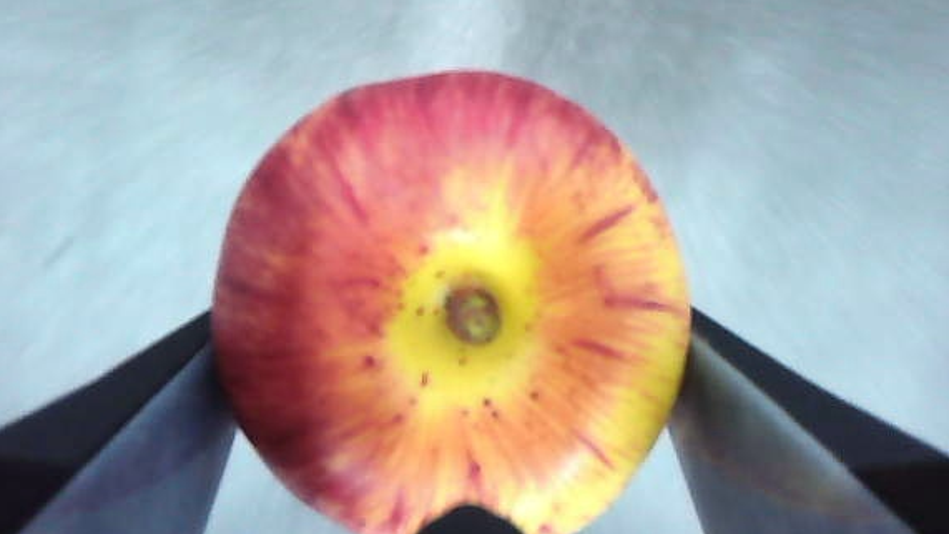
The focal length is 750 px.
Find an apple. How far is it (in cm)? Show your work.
Pixel: (451, 301)
Edges: (213, 312), (688, 307)
Span in the image = √((688 − 213)² + (312 − 307)²) = 475 px
True span ≈ 6.5 cm
Distance from the camera = focal length × true span / span in the image = 750 × 6.5 / 475 = 10.3 cm
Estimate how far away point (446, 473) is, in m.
0.094
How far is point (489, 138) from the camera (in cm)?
9.9
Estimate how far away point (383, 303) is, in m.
0.095
